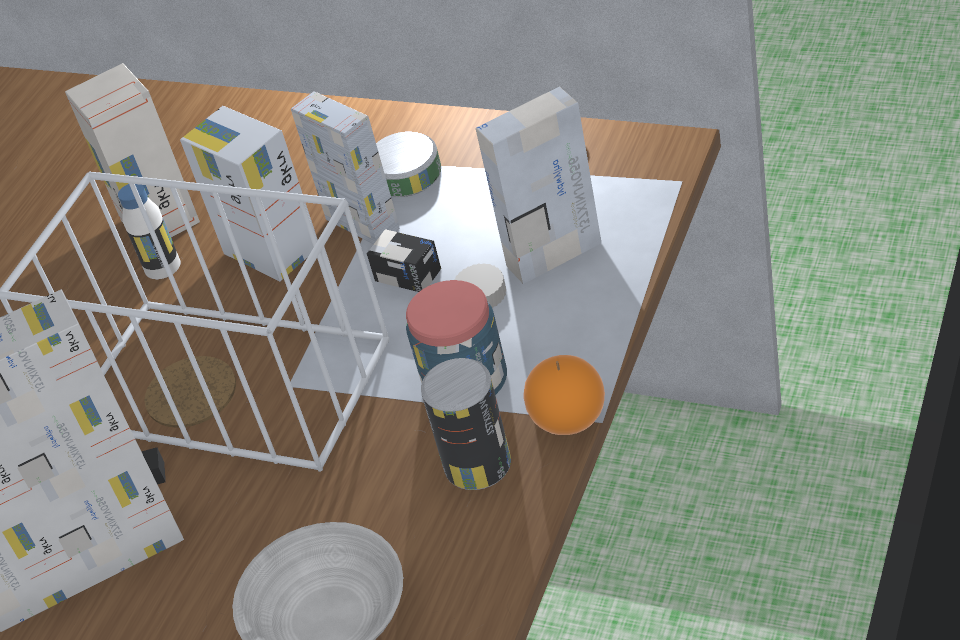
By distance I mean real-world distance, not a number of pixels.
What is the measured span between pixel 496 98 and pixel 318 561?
2.701 feet

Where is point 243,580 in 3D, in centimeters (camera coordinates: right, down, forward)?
(-21.5, 23.7, 150.6)

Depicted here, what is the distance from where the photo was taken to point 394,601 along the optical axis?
1473 millimetres

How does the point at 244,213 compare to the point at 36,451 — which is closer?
the point at 36,451

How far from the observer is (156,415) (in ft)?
5.678

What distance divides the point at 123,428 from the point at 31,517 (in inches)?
4.68

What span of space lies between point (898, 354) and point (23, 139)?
1284mm

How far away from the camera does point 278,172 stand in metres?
1.786

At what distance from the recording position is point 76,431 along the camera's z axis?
4.814 ft

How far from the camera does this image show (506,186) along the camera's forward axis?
168.6 centimetres

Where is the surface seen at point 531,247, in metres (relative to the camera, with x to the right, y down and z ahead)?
(0.055, -0.077, 1.754)

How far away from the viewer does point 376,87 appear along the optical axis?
222.2cm

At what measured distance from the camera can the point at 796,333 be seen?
2.521 metres

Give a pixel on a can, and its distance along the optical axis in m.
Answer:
(409,162), 1.907 m

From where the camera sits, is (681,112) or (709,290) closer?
(681,112)

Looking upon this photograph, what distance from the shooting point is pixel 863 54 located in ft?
9.763

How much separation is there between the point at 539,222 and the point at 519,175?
72mm

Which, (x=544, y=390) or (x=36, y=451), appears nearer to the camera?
(x=36, y=451)
